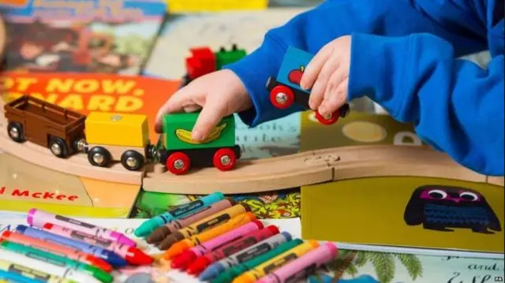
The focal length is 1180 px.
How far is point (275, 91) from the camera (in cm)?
101.9
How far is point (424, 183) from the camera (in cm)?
104.1
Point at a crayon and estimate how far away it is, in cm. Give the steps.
Position in the image: (73, 244)
Endpoints: (16, 227), (127, 263)
Apparent span = √((127 - 16)² + (263 - 227)²) = 117 px
Real span ≈ 9.0 cm
Distance from the camera = focal length · real span / apparent span = 1180 · 9.0 / 117 = 90.8 cm
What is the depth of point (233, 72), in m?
1.06
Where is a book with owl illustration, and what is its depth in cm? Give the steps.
Position in the image: (407, 214)
Endpoints: (301, 208), (502, 221)
Apparent span = √((502 - 301)² + (221 - 208)²) = 201 px
Real span ≈ 16.8 cm
Distance from the camera = focal length · real span / apparent span = 1180 · 16.8 / 201 = 98.6 cm
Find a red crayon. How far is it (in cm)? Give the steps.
Position in the image: (102, 243)
Endpoints: (44, 225), (152, 261)
Apparent span = √((152 - 44)² + (261 - 225)²) = 114 px
Real span ≈ 8.8 cm
Distance from the camera = focal length · real span / apparent span = 1180 · 8.8 / 114 = 91.1 cm
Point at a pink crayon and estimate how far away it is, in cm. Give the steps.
Position in the image: (76, 225)
Endpoints: (28, 214), (136, 243)
Apparent span = √((136 - 28)² + (243 - 214)²) = 112 px
Real span ≈ 8.9 cm
Distance from the camera = focal length · real span / apparent span = 1180 · 8.9 / 112 = 93.8 cm
